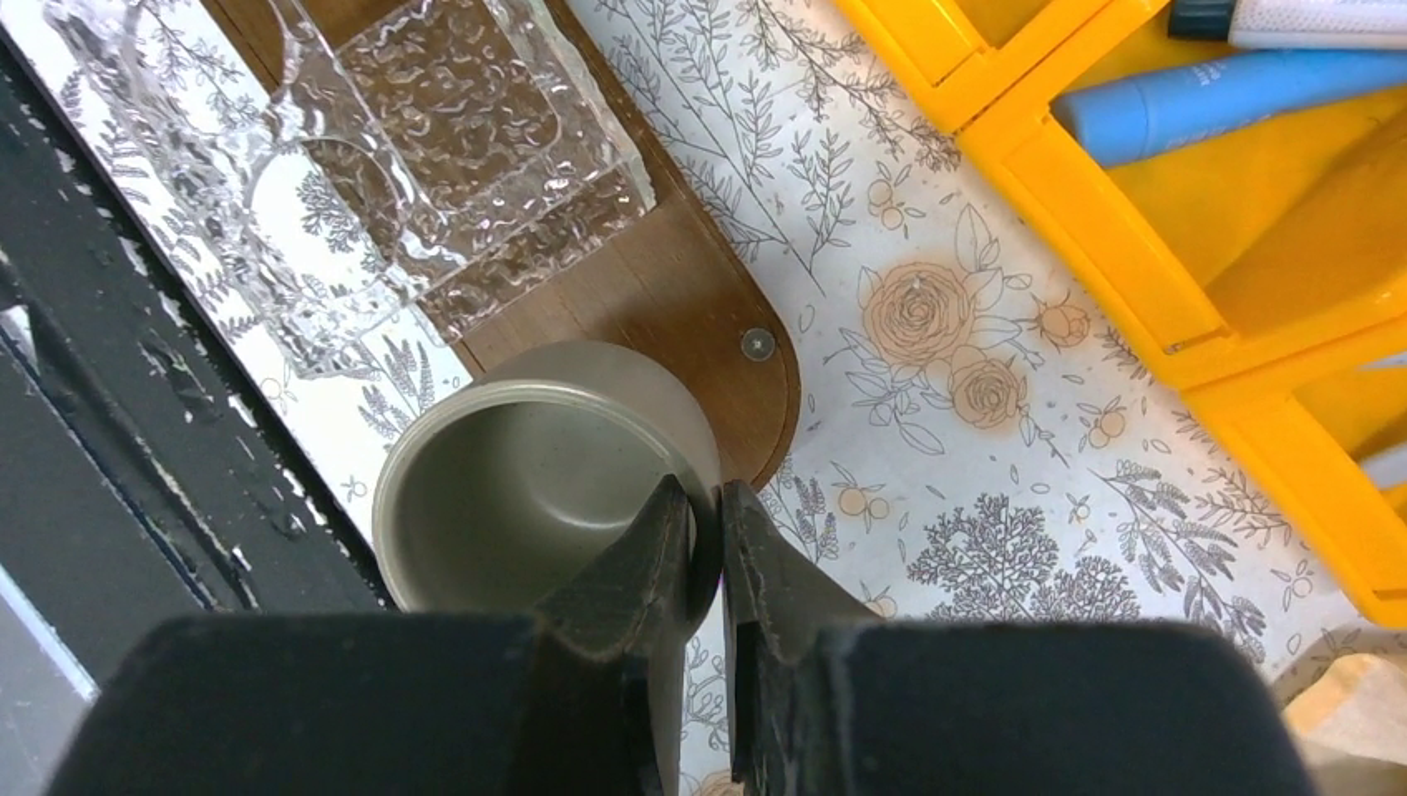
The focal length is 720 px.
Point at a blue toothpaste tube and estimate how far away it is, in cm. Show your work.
Pixel: (1145, 115)
Opposite edges: (1223, 59), (1241, 126)
Apparent size = √((1241 − 1223)² + (126 − 59)²) = 69 px
True size ≈ 2.3 cm
Depth = focal length × true size / apparent size = 720 × 2.3 / 69 = 24.0 cm
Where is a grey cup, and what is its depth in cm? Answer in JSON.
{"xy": [525, 468], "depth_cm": 17.0}
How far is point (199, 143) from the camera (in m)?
0.268
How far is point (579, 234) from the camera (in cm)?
24.3
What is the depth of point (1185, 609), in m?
0.289
